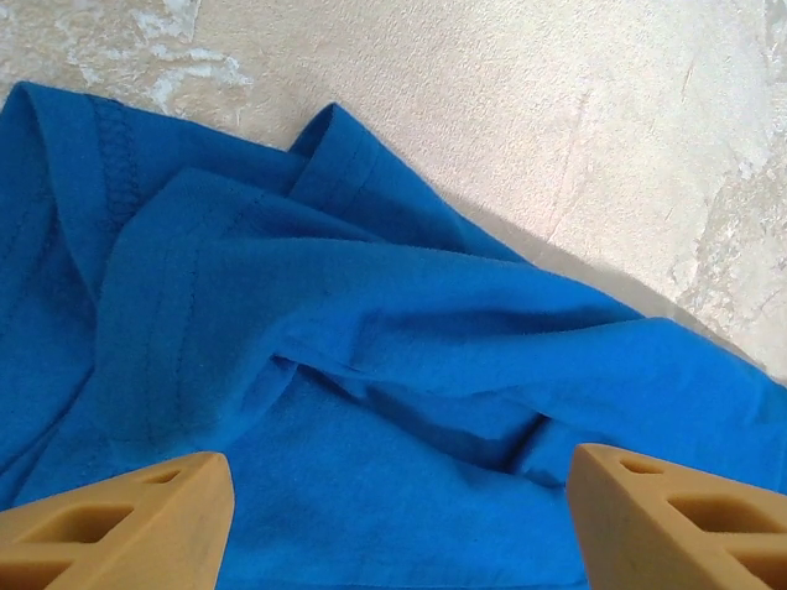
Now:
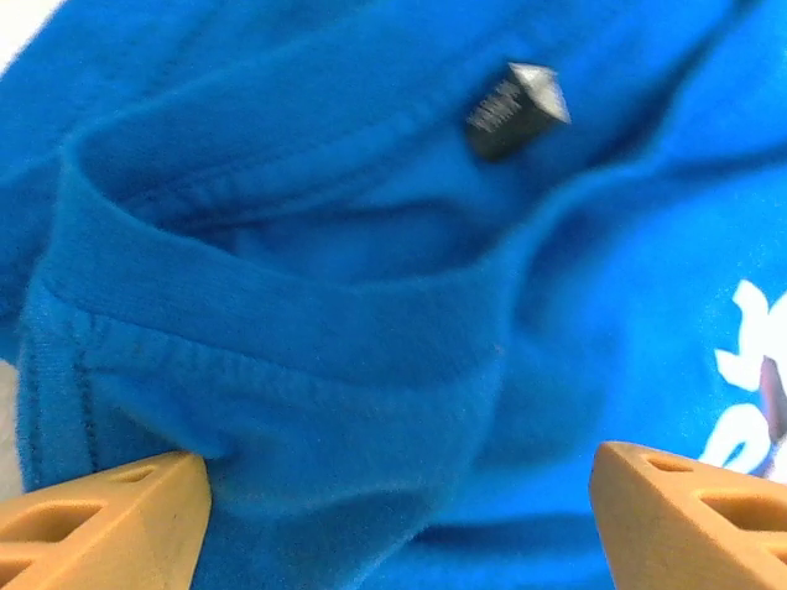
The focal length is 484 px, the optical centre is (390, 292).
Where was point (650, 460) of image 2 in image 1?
on the gripper
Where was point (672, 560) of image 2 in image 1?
on the gripper
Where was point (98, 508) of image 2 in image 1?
on the gripper
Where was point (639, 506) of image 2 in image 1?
on the gripper
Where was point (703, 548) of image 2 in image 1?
on the gripper
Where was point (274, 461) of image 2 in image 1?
out of view
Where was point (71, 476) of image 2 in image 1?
on the gripper
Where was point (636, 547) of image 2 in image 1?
on the gripper
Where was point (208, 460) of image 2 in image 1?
on the gripper
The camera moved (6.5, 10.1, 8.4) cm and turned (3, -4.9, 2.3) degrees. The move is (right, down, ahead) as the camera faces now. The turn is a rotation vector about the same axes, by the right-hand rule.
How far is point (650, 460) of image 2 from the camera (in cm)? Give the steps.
Match in image 1: it moves with the camera, so can't triangulate
Depth by eye: about 8.1 cm
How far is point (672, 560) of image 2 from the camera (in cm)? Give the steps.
Match in image 1: it moves with the camera, so can't triangulate
Depth by eye: about 6.8 cm
